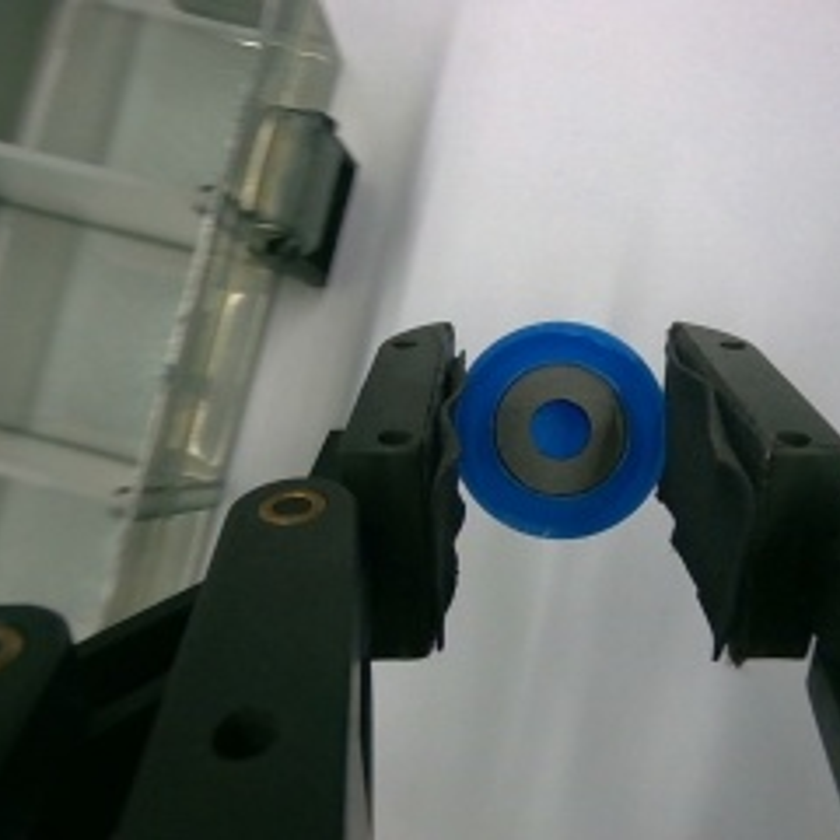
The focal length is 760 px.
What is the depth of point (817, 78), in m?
0.162
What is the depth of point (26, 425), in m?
0.158
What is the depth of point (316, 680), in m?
0.054
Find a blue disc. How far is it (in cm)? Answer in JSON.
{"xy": [558, 418], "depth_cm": 9.6}
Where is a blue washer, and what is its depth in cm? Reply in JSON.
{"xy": [544, 344], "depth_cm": 9.5}
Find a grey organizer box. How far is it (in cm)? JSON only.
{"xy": [19, 292], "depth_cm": 16.0}
